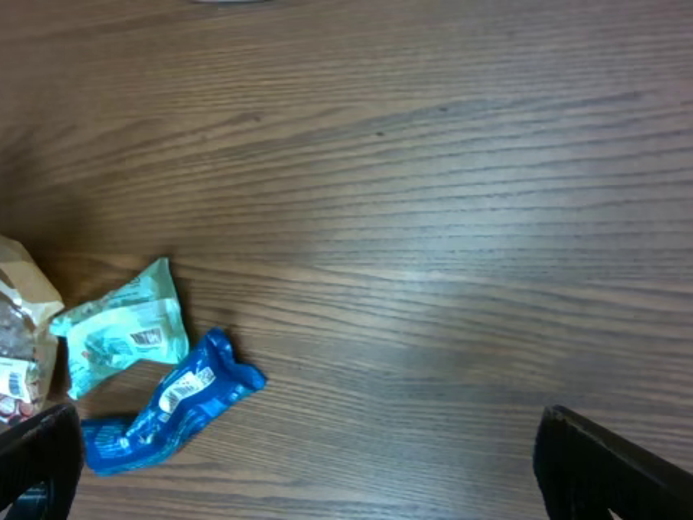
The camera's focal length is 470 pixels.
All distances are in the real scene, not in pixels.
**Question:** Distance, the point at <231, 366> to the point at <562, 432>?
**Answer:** 29.8 centimeters

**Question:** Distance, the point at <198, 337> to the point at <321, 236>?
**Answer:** 13.4 centimeters

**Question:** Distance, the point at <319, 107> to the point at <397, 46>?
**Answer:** 7.1 centimeters

